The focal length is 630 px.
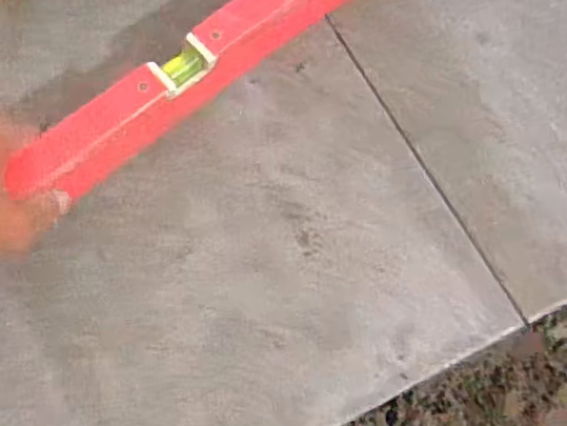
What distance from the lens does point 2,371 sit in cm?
39.4

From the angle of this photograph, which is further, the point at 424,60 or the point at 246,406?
the point at 424,60

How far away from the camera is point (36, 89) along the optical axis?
46.5 cm

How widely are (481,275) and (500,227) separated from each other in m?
0.040

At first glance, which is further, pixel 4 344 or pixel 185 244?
pixel 185 244

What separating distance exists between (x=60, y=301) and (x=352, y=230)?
0.214 meters

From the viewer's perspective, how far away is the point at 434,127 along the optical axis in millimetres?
514

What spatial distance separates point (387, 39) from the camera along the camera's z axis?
1.741 ft

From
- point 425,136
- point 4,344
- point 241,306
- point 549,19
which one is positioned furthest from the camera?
point 549,19

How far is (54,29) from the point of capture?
471mm

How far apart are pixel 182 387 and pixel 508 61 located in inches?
14.16

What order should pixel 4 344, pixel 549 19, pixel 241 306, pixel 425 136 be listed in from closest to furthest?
pixel 4 344 < pixel 241 306 < pixel 425 136 < pixel 549 19

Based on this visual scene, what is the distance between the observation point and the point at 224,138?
47.4 cm

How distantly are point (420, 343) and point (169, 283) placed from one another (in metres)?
0.175

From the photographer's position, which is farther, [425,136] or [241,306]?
[425,136]

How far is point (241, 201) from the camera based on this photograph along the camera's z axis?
46.5cm

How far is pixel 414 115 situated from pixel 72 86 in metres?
0.267

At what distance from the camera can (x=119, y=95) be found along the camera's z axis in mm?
399

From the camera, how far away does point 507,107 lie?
52.8 cm

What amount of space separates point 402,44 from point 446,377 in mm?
258

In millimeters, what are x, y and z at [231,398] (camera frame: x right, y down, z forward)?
(-36, 125, 432)

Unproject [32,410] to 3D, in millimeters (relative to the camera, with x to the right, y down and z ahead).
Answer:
(-166, 132, 398)

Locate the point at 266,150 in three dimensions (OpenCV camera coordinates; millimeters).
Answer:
(-14, -47, 478)
